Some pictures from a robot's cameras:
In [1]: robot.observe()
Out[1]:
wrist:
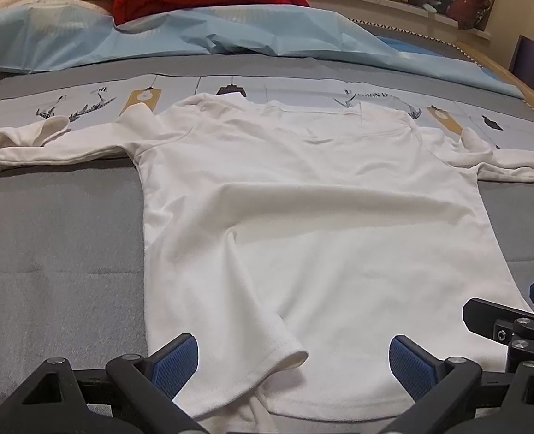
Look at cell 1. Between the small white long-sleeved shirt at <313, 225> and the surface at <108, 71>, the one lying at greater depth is the surface at <108, 71>.
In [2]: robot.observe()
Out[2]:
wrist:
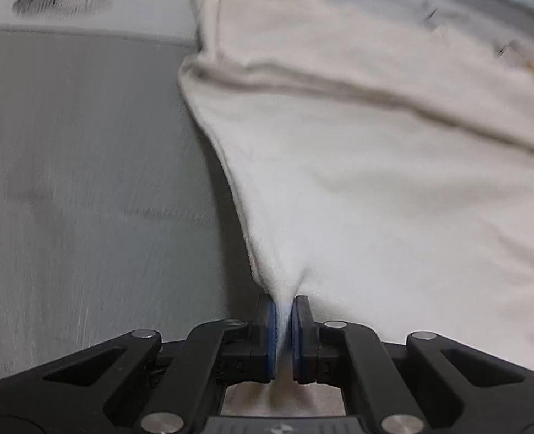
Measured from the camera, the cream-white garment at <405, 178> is thirty-four centimetres away.
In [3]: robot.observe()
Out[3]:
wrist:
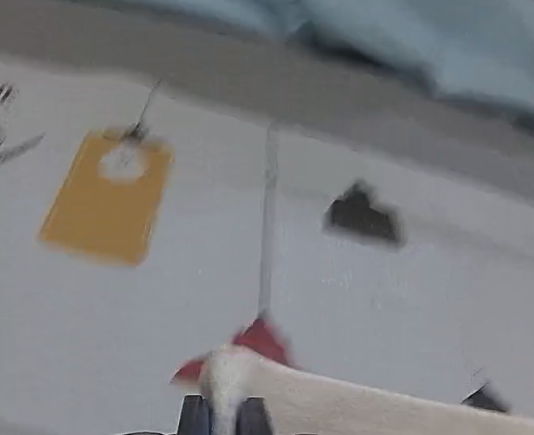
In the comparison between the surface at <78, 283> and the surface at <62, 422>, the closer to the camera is the surface at <62, 422>.
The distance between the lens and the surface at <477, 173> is fifty-two centimetres.
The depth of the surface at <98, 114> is forty-two centimetres.
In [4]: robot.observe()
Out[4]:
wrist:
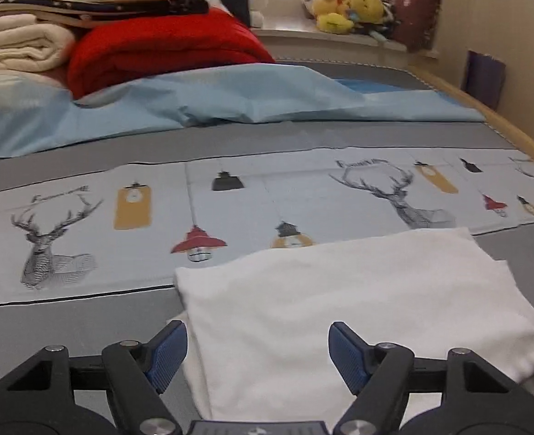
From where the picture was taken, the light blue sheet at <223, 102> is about eighty-one centimetres away.
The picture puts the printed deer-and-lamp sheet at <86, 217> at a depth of fifty-two centimetres.
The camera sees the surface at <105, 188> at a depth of fifty-eight centimetres.
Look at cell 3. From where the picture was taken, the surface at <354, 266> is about thirty-seven centimetres away.
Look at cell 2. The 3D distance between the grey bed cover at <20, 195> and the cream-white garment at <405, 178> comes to thirty-one centimetres.
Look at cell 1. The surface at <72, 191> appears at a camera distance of forty-four centimetres.
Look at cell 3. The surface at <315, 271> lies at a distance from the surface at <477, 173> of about twenty-four centimetres.
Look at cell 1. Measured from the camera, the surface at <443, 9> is one hundred thirty-two centimetres away.
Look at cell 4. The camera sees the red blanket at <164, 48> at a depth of seventy-six centimetres.
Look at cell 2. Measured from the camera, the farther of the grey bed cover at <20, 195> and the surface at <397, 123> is the surface at <397, 123>.
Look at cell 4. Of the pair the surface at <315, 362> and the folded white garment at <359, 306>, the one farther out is the folded white garment at <359, 306>.
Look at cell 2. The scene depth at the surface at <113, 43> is thirty-six centimetres.
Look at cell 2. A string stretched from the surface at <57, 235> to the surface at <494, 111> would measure forty-eight centimetres.
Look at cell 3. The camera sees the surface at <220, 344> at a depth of thirty centimetres.
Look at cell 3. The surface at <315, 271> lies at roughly thirty-six centimetres from the camera.
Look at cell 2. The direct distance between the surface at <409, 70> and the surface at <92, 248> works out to thirty-eight centimetres.
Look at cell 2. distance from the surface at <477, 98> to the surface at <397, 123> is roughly fifteen centimetres
